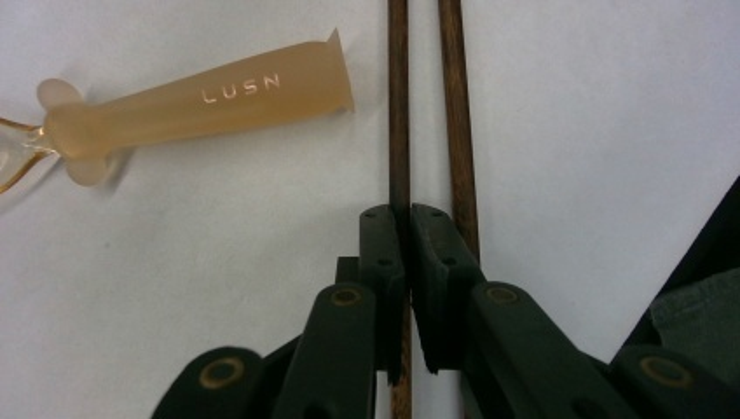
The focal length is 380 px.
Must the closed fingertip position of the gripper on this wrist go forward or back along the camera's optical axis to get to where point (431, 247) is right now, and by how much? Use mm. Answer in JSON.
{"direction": "back", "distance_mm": 35}

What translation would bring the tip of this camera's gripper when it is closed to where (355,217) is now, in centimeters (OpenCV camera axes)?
(-1.4, -0.4, -0.2)

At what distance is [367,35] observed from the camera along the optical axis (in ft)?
0.354

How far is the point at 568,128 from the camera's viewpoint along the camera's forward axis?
0.111 metres

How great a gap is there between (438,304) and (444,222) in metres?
0.021

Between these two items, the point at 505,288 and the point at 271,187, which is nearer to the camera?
the point at 505,288

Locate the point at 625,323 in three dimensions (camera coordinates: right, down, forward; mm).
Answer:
(79, 35, 115)

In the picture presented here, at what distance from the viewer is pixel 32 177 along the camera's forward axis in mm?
107

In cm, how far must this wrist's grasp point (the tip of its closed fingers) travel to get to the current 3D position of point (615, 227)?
6.4

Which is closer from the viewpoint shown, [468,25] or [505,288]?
[505,288]

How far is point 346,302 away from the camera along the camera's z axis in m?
0.067

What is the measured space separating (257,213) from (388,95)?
51 mm

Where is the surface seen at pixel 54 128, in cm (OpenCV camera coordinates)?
(-8.0, -2.1, 9.5)

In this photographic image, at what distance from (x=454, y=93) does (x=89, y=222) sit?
0.111m

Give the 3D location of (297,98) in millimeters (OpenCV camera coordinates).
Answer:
(-18, -28, 94)

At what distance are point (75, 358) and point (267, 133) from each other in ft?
0.284

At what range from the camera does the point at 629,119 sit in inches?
4.41

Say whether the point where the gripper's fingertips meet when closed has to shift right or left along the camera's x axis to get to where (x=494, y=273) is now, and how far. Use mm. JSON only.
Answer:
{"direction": "right", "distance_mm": 27}

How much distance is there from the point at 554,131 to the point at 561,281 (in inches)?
1.77

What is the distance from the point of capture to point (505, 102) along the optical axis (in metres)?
0.110

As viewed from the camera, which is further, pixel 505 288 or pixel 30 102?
pixel 30 102

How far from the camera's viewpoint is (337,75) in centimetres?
9.4

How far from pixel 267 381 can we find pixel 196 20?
10.0 centimetres

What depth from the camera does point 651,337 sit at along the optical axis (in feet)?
0.549

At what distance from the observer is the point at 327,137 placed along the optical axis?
0.109 metres
